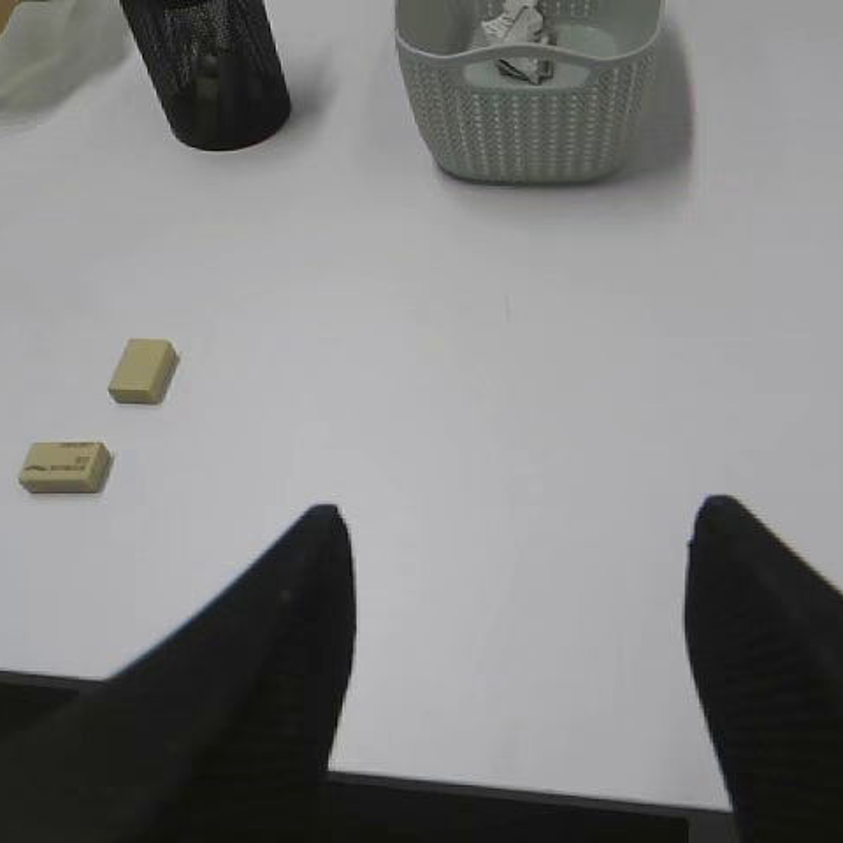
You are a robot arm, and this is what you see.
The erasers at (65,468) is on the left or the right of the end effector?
left

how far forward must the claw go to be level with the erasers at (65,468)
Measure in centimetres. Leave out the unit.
24.3

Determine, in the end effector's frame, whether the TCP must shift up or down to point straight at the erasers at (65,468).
down

